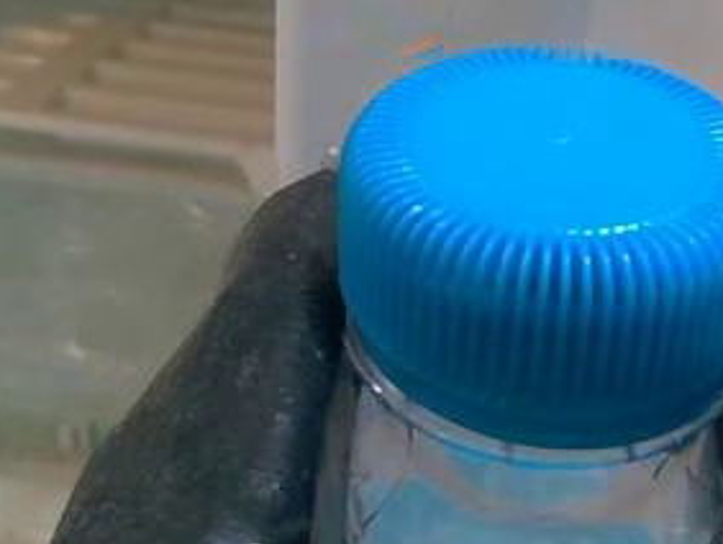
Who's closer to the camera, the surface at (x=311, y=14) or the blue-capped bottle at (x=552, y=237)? It looks like the blue-capped bottle at (x=552, y=237) is nearer.
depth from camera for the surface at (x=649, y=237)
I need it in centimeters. Somewhere near 6.2 cm.
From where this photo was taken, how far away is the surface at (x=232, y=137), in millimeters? 502 mm.
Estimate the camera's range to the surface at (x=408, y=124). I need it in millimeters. Estimated at 73 mm.
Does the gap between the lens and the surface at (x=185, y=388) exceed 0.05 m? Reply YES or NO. YES
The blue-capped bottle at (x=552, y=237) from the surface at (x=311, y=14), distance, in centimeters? Roughly 16.7 cm in a straight line.
